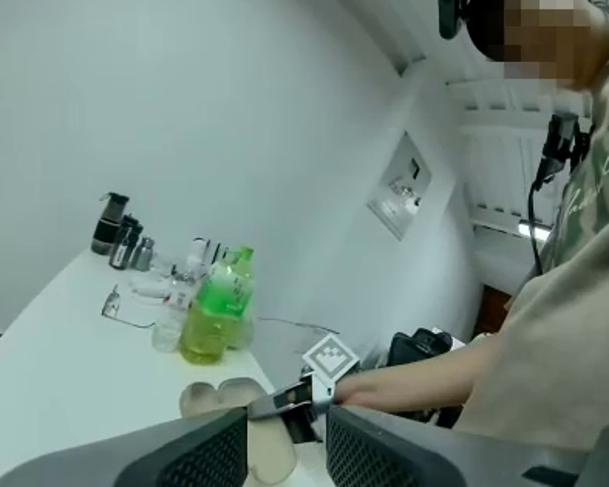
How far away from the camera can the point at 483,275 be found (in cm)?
382.8

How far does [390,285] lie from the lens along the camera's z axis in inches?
68.82

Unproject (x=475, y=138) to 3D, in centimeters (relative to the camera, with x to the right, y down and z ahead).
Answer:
(162.1, -107.1, 199.5)

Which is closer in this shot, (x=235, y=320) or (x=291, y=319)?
(x=235, y=320)

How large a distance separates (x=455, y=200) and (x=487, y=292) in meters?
3.067

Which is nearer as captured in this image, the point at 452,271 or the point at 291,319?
the point at 291,319

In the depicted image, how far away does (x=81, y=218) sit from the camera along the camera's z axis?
0.807 meters

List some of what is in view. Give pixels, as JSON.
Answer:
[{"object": "case", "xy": [200, 399]}]

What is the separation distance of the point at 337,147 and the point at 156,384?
58.38 inches

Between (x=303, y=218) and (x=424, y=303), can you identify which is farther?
(x=424, y=303)

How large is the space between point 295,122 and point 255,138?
256mm

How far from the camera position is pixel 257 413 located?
26.8 centimetres

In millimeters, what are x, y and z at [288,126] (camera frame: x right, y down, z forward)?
(-80, -647, 1264)

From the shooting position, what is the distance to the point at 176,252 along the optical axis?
1073 millimetres

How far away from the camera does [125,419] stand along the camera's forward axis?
0.229 meters

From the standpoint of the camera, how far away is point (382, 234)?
1560mm

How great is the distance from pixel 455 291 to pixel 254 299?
3.204 metres

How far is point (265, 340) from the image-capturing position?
1266mm
